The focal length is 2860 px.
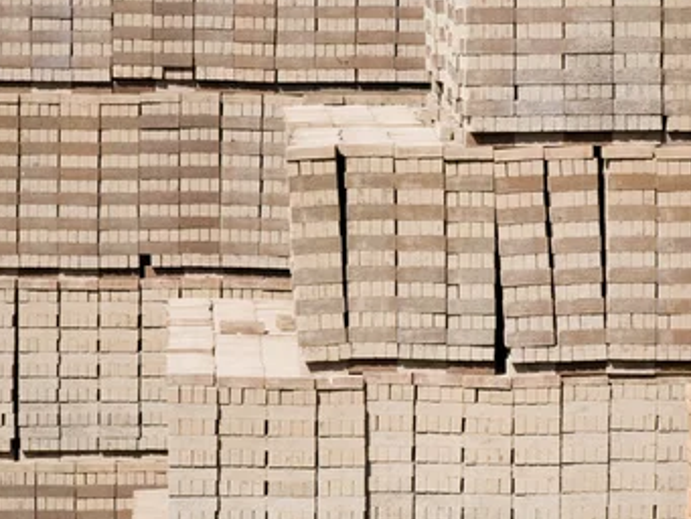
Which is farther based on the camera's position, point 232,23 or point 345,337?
point 232,23

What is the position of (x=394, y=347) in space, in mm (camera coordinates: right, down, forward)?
(227, 412, 13364)

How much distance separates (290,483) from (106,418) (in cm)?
296

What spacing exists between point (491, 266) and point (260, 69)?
9.97ft

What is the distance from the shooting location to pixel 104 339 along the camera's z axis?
15896mm

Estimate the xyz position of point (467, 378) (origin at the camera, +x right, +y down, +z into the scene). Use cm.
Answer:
(57, 55, 1332)

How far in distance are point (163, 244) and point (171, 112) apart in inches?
29.1

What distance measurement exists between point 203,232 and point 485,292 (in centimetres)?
298

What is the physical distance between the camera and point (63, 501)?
15992 millimetres

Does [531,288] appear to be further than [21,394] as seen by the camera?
No

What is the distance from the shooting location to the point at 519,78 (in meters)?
13.3

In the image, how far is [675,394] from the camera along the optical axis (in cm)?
1341

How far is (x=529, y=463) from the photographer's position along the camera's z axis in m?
13.3

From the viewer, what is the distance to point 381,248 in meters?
13.3

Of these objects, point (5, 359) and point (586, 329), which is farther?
point (5, 359)

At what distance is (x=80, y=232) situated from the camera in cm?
1585

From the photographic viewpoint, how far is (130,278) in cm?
1593

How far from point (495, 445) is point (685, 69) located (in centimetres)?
197

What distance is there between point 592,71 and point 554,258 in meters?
0.89

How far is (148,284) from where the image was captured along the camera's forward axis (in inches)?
627

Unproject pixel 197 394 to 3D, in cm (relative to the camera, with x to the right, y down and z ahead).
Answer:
(-68, 62, 1317)
